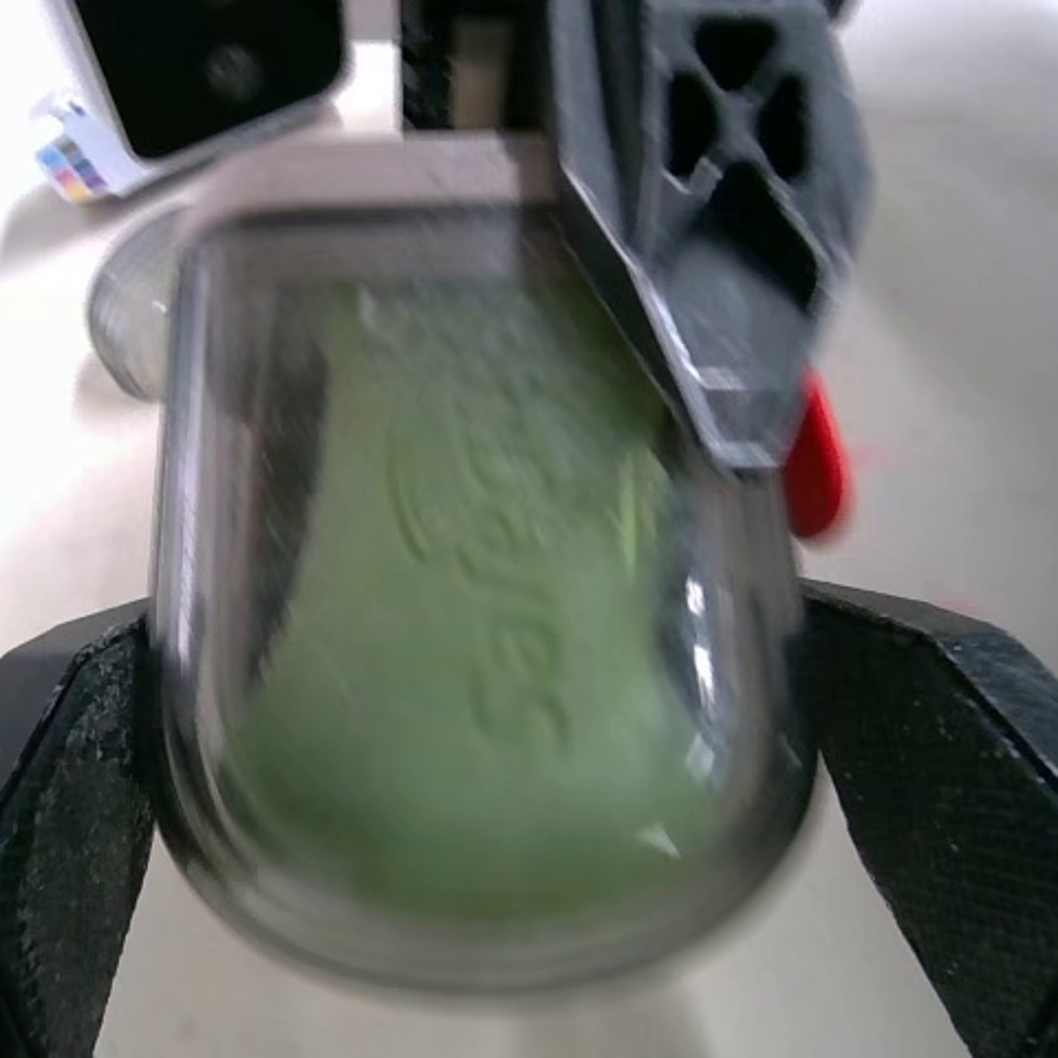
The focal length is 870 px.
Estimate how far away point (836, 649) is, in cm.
8.6
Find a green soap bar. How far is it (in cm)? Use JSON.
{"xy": [459, 739], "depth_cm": 7.6}
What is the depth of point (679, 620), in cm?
7.7
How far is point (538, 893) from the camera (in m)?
0.073
